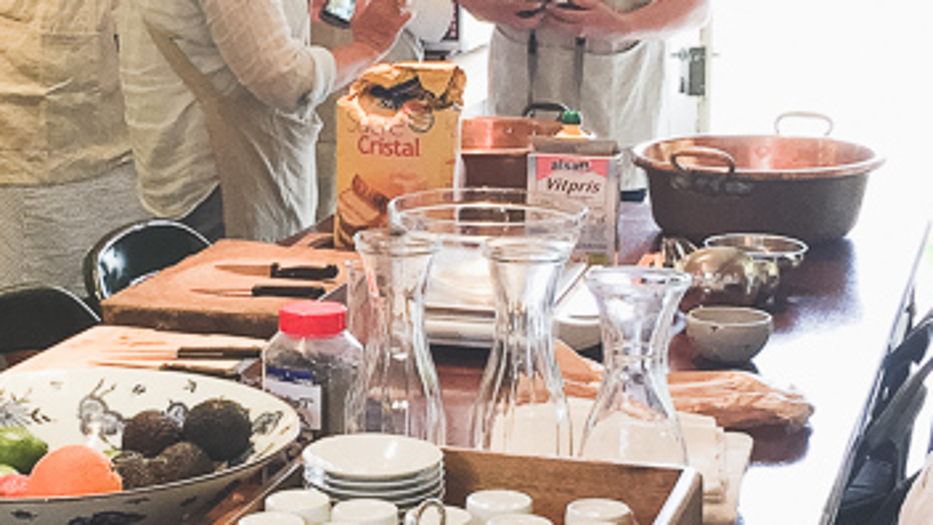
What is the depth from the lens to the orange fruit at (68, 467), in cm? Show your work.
Opposite edges: (26, 483), (121, 479)
Actual size across the line of sight ≈ 7.2 cm
Size in pixels = √((121 − 26)² + (483 − 479)²) = 95 px
Focal length ≈ 2000 px
Depth = focal length × actual size ÷ size in pixels = 2000 × 7.2 ÷ 95 = 151.6 cm
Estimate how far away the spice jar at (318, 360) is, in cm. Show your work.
Opposite edges: (313, 301), (314, 437)
Actual size across the line of sight ≈ 12.5 cm
Size in pixels = √((314 − 313)² + (437 − 301)²) = 136 px
Depth = focal length × actual size ÷ size in pixels = 2000 × 12.5 ÷ 136 = 183.8 cm
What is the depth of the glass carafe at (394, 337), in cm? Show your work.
Opposite edges: (399, 231), (401, 435)
Actual size across the line of sight ≈ 17.8 cm
Size in pixels = √((401 − 399)² + (435 − 231)²) = 204 px
Depth = focal length × actual size ÷ size in pixels = 2000 × 17.8 ÷ 204 = 174.5 cm
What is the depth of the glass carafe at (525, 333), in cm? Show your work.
Opposite edges: (524, 233), (522, 454)
Actual size across the line of sight ≈ 19.4 cm
Size in pixels = √((524 − 522)² + (454 − 233)²) = 221 px
Depth = focal length × actual size ÷ size in pixels = 2000 × 19.4 ÷ 221 = 175.6 cm
